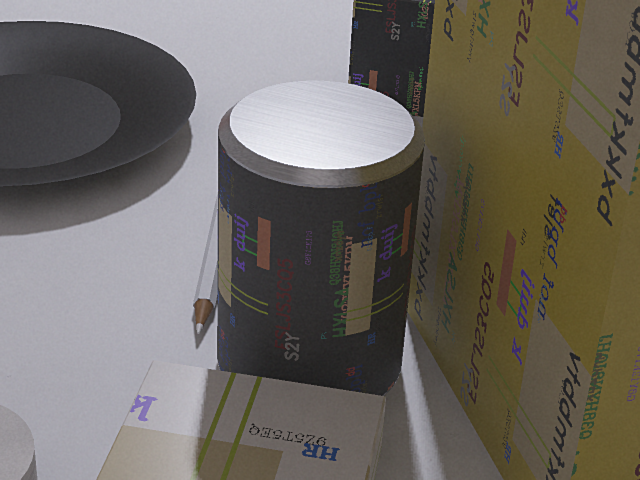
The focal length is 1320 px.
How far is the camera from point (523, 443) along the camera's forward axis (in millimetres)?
458

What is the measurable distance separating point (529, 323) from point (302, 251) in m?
0.081

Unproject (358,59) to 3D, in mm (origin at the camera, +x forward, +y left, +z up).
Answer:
(704, -20, 96)

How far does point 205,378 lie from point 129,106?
0.254 m

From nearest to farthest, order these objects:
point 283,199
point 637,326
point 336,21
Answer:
point 637,326, point 283,199, point 336,21

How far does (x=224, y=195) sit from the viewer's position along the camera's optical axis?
470 millimetres

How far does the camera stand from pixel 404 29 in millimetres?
688

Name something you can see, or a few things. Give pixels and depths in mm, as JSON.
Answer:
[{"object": "can", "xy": [316, 234], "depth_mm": 453}]

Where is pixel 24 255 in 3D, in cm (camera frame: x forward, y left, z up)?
(58.6, 13.1, -0.7)

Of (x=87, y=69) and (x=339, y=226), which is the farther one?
(x=87, y=69)

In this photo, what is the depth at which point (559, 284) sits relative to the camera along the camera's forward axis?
0.415 metres

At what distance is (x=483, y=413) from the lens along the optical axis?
1.611 ft

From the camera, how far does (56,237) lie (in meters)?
0.599

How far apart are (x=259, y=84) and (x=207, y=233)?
155 millimetres

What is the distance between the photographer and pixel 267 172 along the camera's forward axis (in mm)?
446

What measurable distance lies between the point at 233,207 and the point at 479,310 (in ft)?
0.321

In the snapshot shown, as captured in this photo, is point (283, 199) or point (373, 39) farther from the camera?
point (373, 39)

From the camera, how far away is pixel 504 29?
0.432 metres
